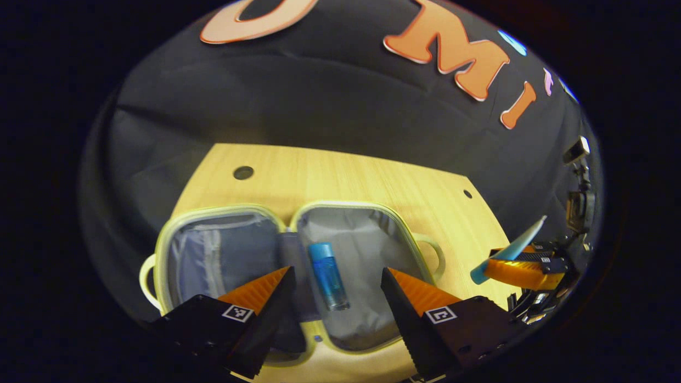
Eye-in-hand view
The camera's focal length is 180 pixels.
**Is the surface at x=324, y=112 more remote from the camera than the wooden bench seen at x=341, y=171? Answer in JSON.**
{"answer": false}

